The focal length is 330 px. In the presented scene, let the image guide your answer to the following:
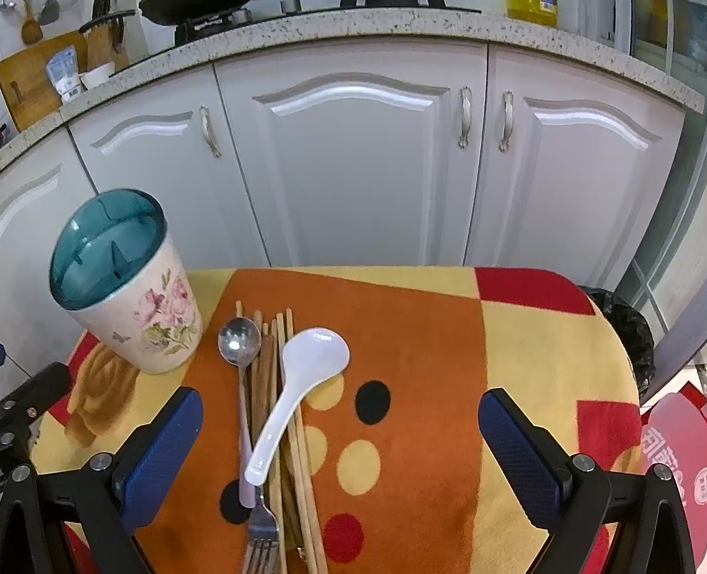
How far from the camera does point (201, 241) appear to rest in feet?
2.458

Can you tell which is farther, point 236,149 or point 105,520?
point 236,149

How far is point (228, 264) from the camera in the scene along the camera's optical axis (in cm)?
79.8

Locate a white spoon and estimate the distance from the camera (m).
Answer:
(302,384), 0.242 m

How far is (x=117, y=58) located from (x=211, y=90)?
2.170ft

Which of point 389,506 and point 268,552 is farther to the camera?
point 389,506

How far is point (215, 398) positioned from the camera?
25.1 centimetres

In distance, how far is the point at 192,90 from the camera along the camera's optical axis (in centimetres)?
46.8

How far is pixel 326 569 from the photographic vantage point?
154mm

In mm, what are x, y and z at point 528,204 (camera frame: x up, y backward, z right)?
(160, -560, 338)

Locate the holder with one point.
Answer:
[131,293]

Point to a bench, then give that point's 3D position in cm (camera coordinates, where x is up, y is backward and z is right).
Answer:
[439,346], at (-5.1, -27.3, 7.4)

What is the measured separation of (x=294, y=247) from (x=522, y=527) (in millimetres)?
670

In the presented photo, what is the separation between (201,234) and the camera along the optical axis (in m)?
0.733

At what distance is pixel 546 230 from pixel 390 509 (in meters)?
0.615

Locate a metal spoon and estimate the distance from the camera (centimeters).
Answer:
(241, 346), 25.9 centimeters

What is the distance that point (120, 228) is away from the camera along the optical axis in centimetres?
25.7

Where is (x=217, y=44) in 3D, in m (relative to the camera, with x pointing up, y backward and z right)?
(0.388, -0.387, -0.208)

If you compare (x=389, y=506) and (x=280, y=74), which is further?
(x=280, y=74)

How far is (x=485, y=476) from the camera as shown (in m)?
0.193

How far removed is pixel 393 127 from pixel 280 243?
0.366m

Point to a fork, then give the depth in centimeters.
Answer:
[259, 550], 15.8 centimeters
